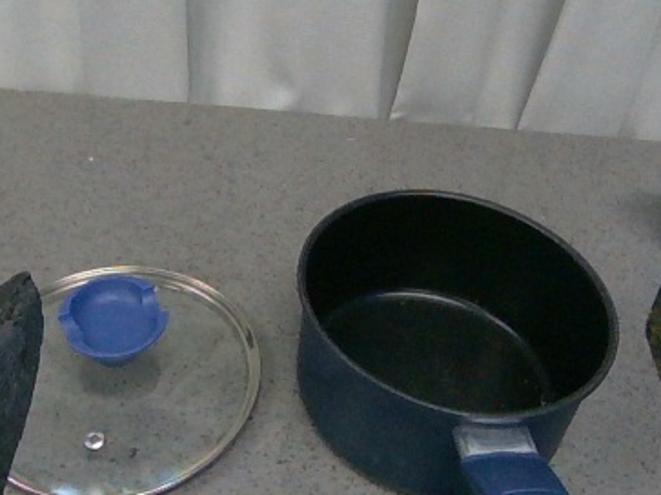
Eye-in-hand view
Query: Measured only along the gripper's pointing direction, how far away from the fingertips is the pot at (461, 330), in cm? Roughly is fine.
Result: 28 centimetres
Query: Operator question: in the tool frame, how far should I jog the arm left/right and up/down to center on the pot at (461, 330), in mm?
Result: right: 113 millimetres / down: 262 millimetres
